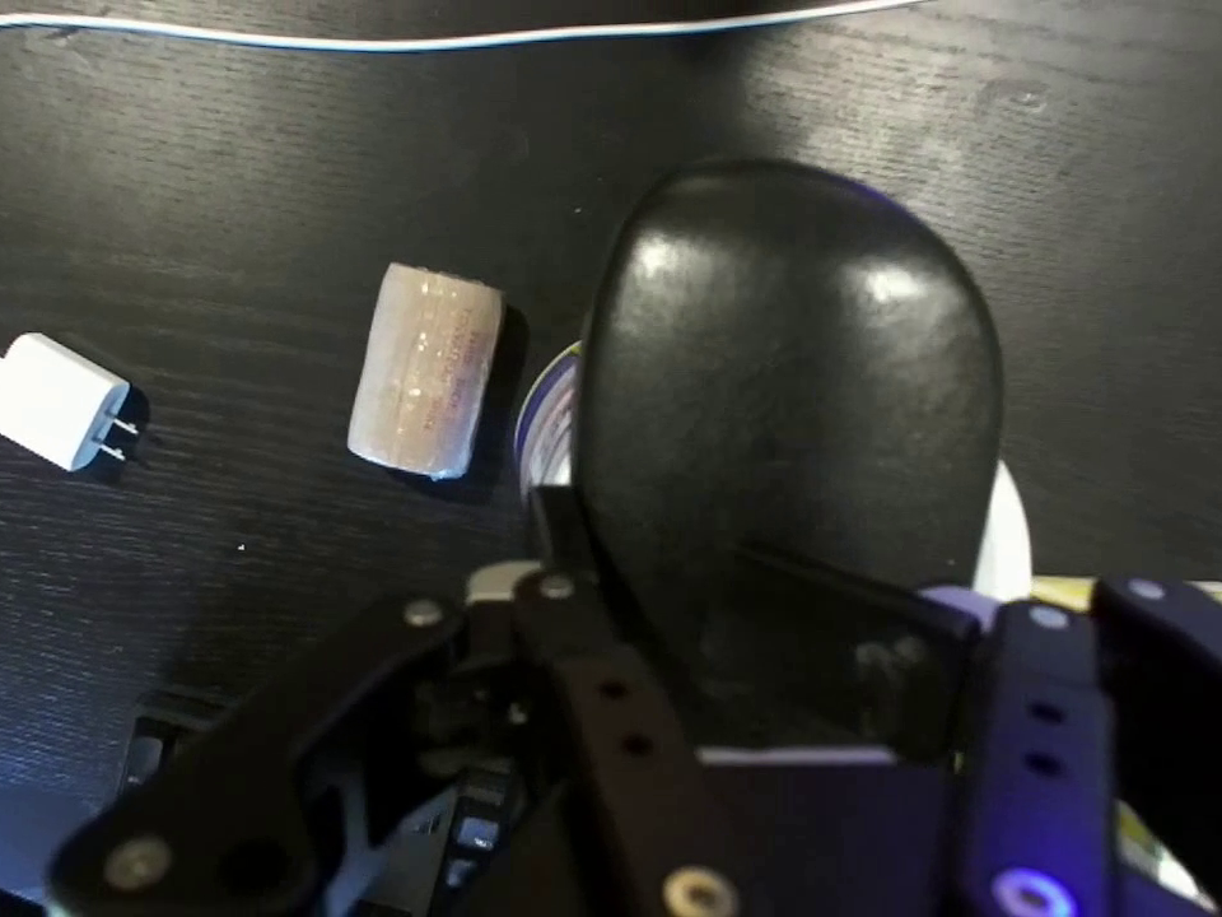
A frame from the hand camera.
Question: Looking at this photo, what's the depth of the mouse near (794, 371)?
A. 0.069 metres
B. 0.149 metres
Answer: B.

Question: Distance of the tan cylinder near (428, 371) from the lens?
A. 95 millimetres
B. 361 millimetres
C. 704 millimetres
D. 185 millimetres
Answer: B.

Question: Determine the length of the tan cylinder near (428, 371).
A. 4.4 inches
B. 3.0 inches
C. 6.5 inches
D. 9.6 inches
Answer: B.

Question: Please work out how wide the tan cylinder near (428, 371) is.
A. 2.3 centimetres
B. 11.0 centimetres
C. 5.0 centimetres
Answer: C.

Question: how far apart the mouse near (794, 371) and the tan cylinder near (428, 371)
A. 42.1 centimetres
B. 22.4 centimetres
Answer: B.

